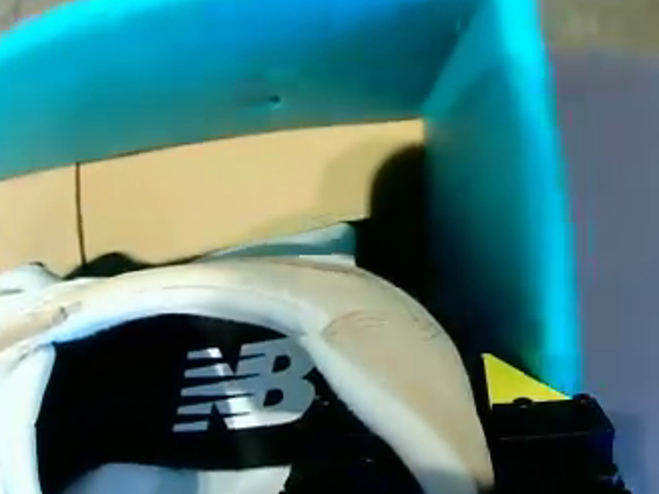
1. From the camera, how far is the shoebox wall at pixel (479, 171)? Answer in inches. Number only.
4.5
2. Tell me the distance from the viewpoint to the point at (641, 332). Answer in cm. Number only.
21.1
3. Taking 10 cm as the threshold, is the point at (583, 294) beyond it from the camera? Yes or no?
Yes.
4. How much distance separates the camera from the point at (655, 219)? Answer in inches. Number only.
8.1
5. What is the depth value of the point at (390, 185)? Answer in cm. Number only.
21.2
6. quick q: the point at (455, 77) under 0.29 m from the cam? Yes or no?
Yes.
